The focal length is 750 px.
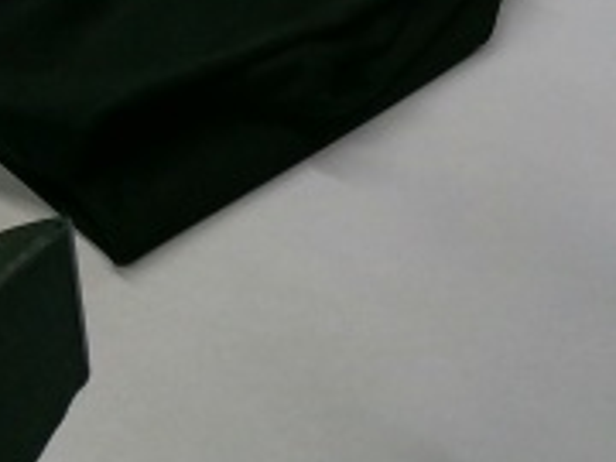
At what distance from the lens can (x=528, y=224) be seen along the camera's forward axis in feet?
0.61

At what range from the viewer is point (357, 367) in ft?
0.54

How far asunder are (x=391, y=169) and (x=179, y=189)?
0.188 ft

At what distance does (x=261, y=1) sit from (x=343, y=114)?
5.1cm

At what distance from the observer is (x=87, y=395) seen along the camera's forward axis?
6.57 inches

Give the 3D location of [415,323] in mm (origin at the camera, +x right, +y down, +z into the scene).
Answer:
(25, 21, 171)

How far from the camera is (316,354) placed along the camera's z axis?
0.552 ft

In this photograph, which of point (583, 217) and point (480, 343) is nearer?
point (480, 343)

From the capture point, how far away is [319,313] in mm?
175

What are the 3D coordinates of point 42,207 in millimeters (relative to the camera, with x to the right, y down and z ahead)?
(-71, -7, 207)

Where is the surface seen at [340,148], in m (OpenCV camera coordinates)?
(0.010, -0.024, 0.211)

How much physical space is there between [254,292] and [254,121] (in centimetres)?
5.4

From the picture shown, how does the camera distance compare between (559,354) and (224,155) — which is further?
(224,155)

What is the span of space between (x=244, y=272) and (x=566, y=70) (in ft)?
0.40

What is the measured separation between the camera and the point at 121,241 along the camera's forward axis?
19.1 centimetres

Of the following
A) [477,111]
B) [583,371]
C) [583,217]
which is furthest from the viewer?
[477,111]

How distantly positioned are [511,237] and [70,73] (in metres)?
0.13

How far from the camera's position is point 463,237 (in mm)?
186

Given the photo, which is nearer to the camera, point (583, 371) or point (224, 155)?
point (583, 371)

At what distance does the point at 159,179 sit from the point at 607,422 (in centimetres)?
12.3

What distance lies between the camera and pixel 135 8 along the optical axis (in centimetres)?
23.9

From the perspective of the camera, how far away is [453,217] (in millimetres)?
191

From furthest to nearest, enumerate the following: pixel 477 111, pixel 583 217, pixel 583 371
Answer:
1. pixel 477 111
2. pixel 583 217
3. pixel 583 371
